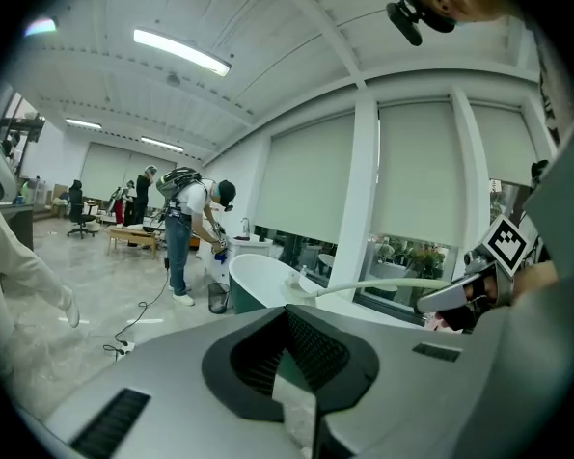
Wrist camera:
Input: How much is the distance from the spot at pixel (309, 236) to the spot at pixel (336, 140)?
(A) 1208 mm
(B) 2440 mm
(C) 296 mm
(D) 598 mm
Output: A
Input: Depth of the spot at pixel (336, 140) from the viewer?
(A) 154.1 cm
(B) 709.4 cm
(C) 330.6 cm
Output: A
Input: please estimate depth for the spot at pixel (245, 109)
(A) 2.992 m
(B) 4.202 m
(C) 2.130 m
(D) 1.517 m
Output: C
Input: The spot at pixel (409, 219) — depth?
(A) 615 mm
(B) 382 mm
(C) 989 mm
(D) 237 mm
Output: C
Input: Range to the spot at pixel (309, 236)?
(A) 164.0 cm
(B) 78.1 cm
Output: A
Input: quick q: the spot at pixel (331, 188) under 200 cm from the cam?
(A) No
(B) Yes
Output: B
